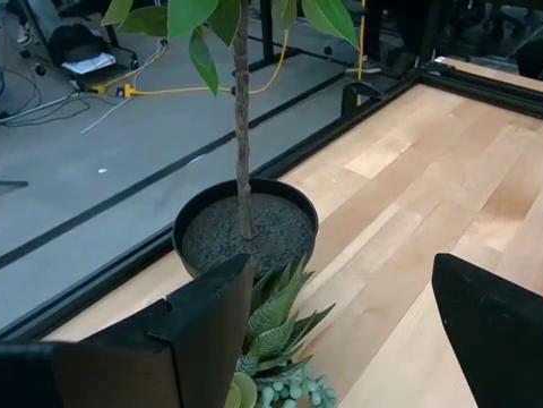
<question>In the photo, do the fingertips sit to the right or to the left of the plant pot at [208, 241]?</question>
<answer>right</answer>
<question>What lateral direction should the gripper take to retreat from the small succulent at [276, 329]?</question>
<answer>right</answer>
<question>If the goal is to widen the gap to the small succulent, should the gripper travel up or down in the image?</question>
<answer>up</answer>
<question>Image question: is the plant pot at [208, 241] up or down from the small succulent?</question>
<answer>up</answer>
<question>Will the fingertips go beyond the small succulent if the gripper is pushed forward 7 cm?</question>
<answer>No.</answer>
